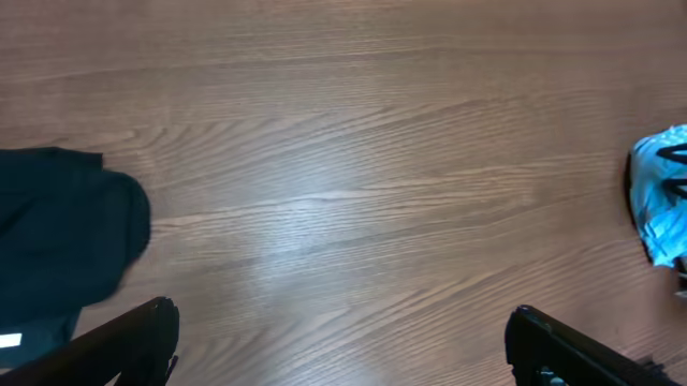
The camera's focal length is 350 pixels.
* **required lateral move for the black garment near (59, 236):** Left
* **the black garment near (59, 236) along-axis offset from the jaw tips:** 23.0 cm
